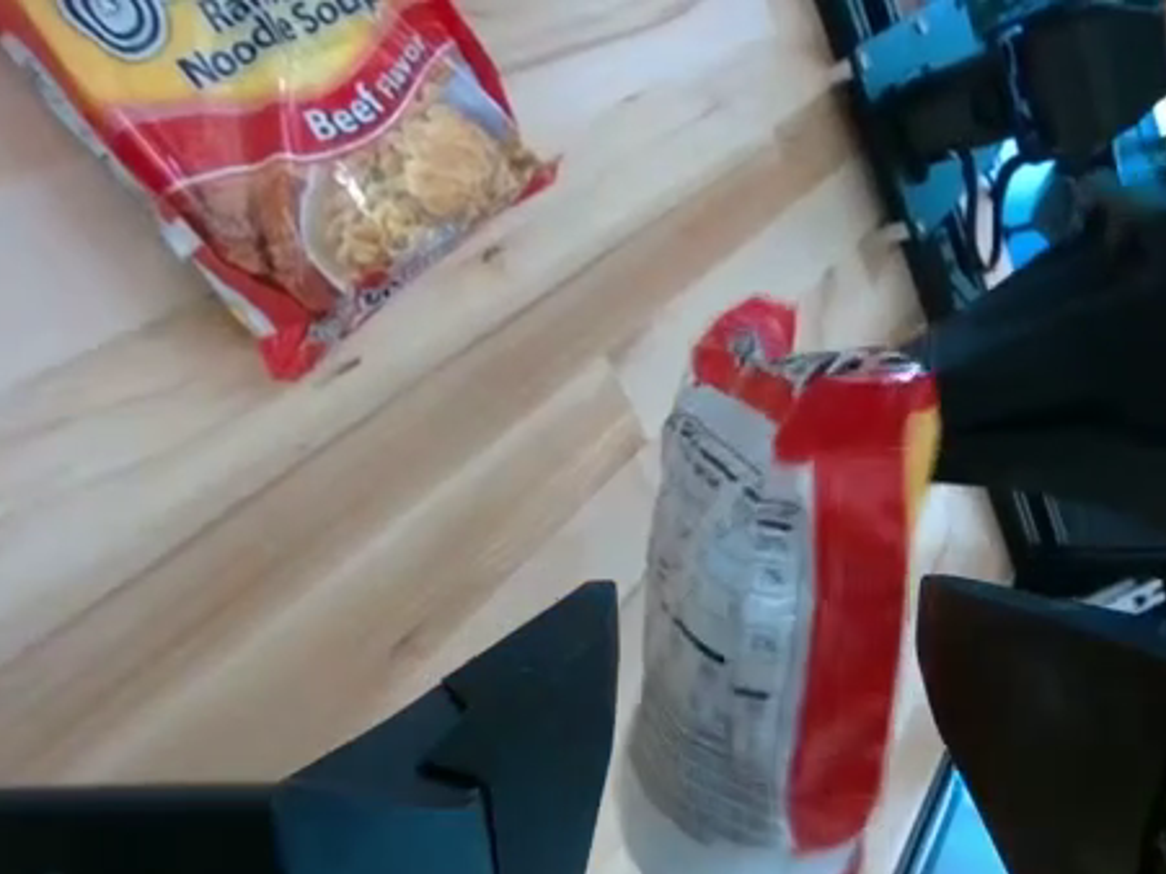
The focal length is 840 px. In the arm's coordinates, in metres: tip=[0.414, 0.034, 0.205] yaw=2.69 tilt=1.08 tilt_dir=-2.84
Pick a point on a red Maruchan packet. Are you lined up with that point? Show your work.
Red Maruchan packet: pixel (301, 117)
Where the gripper would land, going straight down: (142, 675)
Error right in the image ≈ -0.005 m (measured in the arm's xy plane; from this camera angle, the point appears right of the landing spot)
Error up in the image ≈ 0.151 m
Image right, in the arm's axes = (cos(yaw), sin(yaw)) = (cos(2.69), sin(2.69)) = (-0.900, 0.436)
Image up, in the arm's axes = (-sin(yaw), cos(yaw)) = (-0.436, -0.900)
Move = error right × image right + error up × image up = -0.005 × (-0.900, 0.436) + 0.151 × (-0.436, -0.900) = (-0.061, -0.138) m
New position = tip + move = (0.414, 0.034) + (-0.061, -0.138) = (0.353, -0.104) m
Distance to move = √((-0.061)² + (-0.138)²) = 0.151 m
Lined up (within 0.02 m)? 0.151 ≥ 0.02, so no
